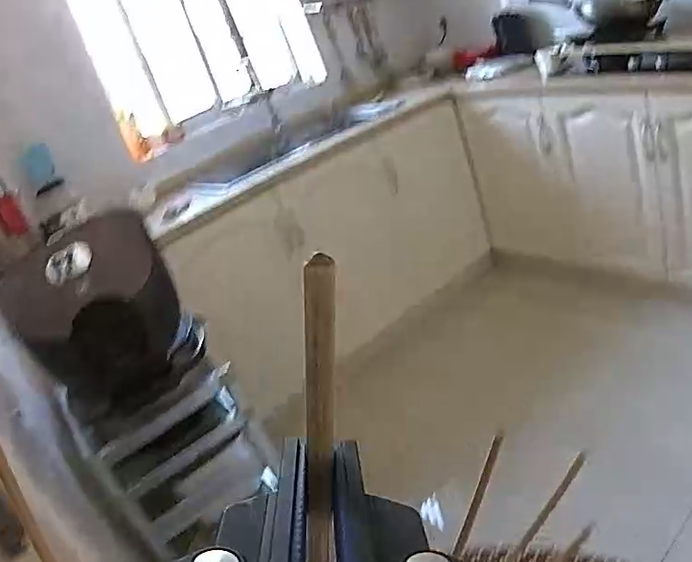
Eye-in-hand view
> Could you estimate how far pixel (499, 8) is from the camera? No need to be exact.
2.2m or so.
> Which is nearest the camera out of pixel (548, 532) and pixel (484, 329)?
Looks like pixel (548, 532).
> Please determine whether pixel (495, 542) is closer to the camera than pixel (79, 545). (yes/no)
no
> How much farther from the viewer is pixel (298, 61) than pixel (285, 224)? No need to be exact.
Around 0.7m, I think.
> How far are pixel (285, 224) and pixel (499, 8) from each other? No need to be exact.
My estimate is 1.4m.
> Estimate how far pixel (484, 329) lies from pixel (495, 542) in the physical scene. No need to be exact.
Just about 0.9m.
